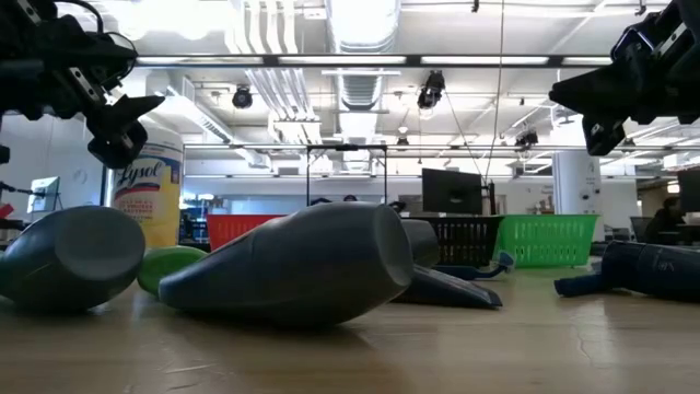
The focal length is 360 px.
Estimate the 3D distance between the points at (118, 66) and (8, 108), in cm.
11.8
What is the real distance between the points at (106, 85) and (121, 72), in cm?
2.4
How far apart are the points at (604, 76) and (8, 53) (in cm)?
64.1
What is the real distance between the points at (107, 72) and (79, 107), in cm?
6.8
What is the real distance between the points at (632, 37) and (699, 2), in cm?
9.6
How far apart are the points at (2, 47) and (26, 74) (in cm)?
7.4
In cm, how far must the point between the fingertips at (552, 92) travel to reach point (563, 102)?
1.6
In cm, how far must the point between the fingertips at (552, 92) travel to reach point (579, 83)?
2.5
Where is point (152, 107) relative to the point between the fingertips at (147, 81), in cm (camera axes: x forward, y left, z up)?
1.5, 0.3, -2.3
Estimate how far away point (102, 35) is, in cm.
40.2
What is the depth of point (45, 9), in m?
0.344
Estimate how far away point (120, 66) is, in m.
0.430
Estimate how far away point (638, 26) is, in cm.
38.7
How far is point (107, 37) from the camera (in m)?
0.412
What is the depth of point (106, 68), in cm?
41.8
